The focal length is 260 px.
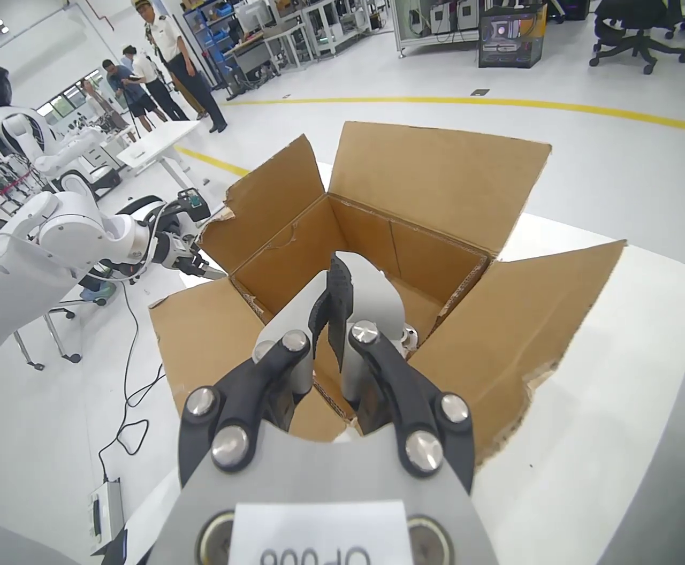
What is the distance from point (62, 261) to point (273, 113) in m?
3.724

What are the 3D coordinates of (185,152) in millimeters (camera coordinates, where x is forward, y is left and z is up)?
(3662, 2080, 1776)

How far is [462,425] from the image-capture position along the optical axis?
65 mm

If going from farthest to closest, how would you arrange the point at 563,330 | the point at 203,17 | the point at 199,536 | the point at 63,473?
the point at 203,17 → the point at 63,473 → the point at 563,330 → the point at 199,536

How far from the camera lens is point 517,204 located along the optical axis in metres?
0.252

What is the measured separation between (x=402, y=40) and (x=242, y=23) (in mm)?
2606

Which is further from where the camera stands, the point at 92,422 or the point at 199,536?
the point at 92,422

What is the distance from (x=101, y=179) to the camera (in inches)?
135.83

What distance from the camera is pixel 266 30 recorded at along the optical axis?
12.913ft

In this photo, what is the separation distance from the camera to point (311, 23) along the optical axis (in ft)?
12.903

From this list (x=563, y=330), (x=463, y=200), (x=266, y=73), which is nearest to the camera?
(x=563, y=330)

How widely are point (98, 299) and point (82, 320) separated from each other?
0.232 metres

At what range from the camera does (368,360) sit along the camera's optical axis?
8.3 cm

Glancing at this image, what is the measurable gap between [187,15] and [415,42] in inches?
126.17

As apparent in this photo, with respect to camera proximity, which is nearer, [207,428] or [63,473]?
[207,428]

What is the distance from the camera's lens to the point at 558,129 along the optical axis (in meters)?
1.414

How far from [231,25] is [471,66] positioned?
3665 millimetres

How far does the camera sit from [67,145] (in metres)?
1.468

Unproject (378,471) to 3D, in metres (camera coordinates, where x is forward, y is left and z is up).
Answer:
(0.055, -0.011, -0.043)

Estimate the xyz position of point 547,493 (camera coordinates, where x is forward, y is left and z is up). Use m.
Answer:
(0.258, -0.248, -0.246)

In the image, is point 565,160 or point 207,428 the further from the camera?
point 565,160

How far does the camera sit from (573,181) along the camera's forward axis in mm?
1176

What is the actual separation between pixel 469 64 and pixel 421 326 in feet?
10.086
